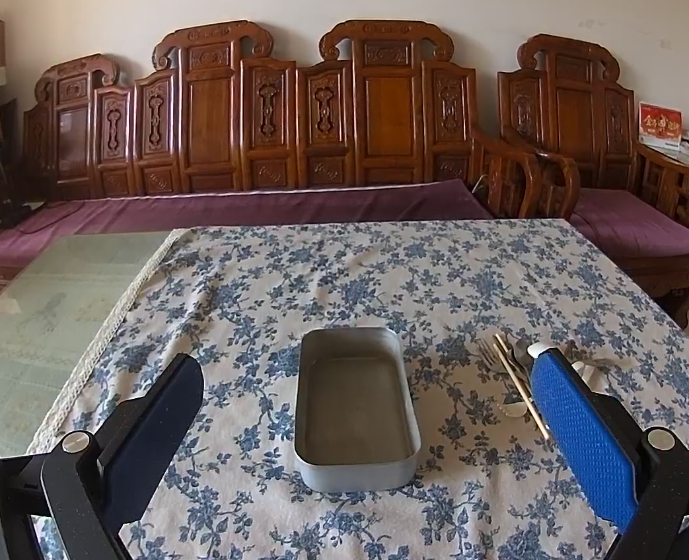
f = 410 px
[request] Relative to the empty grey metal tin at (357, 416), how far back does the point at (633, 187) sit?
[reply] Approx. 99.0 cm
[request] How far is the blue-flowered tablecloth at (368, 294) to the empty grey metal tin at (357, 416)?
[reply] Approx. 26.3 cm
[request] how far apart the point at (371, 224) and the point at (239, 482)
[reply] Approx. 67.2 cm
[request] Is the point at (531, 286) more remote from the camera than the point at (382, 105)?
[reply] No
[request] So how far is the point at (223, 500) from the point at (382, 105)?
[reply] Approx. 142.4 cm
[request] how far away is the point at (531, 286) from the point at (633, 187)
[reply] Approx. 129.2 cm
[request] Depth comparison between the point at (223, 500) and the blue-flowered tablecloth at (368, 294): which is farther?
[reply] The blue-flowered tablecloth at (368, 294)
[request] Can you tell how far the point at (371, 224) is from the camera?
[reply] Approx. 93.4 cm
